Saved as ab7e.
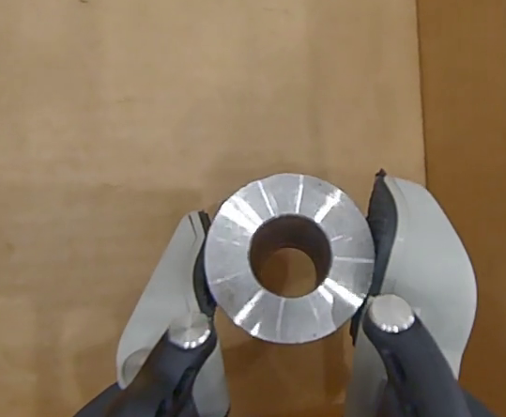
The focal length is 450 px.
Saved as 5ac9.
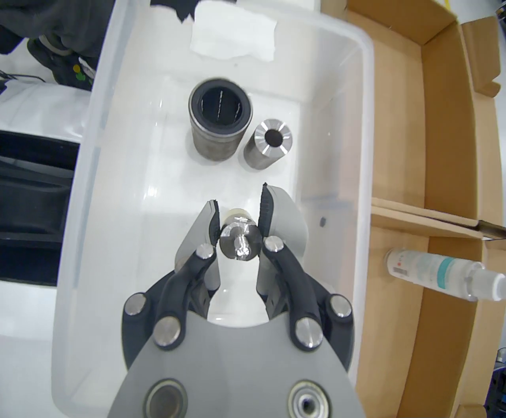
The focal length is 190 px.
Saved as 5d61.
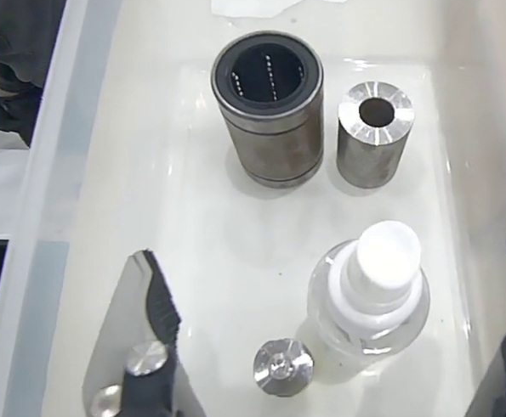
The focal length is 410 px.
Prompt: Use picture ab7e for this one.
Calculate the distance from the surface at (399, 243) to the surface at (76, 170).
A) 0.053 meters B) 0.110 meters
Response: B

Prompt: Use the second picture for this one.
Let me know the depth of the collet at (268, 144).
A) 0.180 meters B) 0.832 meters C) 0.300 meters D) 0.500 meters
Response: A

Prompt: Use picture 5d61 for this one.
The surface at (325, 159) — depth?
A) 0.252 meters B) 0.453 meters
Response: A

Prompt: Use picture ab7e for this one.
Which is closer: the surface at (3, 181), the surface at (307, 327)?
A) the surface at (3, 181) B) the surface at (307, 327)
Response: B

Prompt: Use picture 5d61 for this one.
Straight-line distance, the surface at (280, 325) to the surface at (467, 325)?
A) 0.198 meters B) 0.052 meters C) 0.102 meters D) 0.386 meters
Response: C

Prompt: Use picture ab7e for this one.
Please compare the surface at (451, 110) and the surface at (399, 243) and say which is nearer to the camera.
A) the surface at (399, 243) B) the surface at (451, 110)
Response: A

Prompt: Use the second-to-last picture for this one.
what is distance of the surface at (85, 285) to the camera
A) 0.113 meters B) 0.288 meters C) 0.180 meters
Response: A

